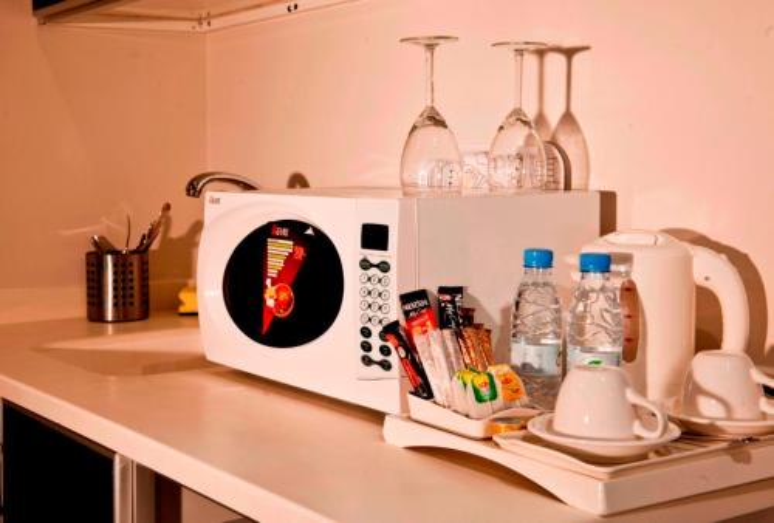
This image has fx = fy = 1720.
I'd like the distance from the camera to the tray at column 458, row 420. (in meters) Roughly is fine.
1.8 m
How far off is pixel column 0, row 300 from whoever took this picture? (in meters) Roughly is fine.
2.8 m
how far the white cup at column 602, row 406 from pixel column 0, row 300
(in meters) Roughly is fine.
1.4 m
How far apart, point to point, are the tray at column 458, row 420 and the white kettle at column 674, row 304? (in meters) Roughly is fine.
0.3 m
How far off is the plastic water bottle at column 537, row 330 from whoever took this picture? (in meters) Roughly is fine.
1.9 m
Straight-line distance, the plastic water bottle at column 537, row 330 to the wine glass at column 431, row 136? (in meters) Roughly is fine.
0.3 m
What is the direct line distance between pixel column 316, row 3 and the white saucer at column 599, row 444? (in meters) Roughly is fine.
1.2 m
